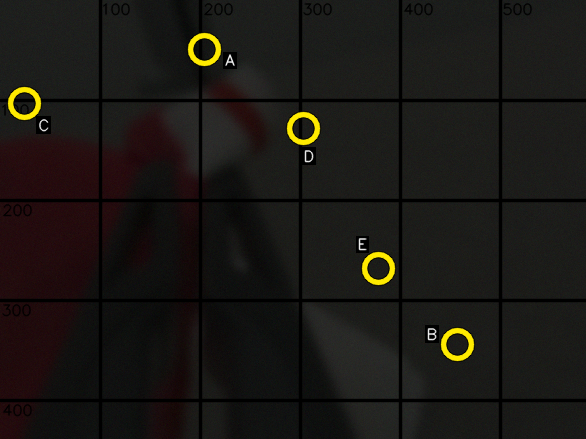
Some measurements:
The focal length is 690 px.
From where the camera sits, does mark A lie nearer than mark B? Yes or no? No
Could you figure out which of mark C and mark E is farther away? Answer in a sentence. From the camera's viewpoint, the farther of mark C and mark E is mark C.
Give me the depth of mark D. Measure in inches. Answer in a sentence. Along the camera's viewing axis, mark D is 12.6 inches out.
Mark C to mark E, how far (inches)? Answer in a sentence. As the crow flies, mark C to mark E is 22.2 inches.
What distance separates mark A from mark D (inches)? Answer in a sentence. The direct distance between mark A and mark D works out to 15.3 inches.
